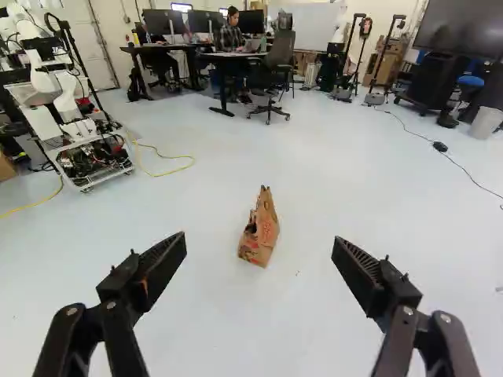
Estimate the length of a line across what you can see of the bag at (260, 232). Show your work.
Actual span ≈ 37.4 cm
Edge pixels: (250, 261), (272, 201)
Apparent span = √((272 − 250)² + (261 − 201)²) = 64 px
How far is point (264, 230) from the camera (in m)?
1.056
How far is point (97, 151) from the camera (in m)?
1.502
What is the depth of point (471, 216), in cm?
141.1
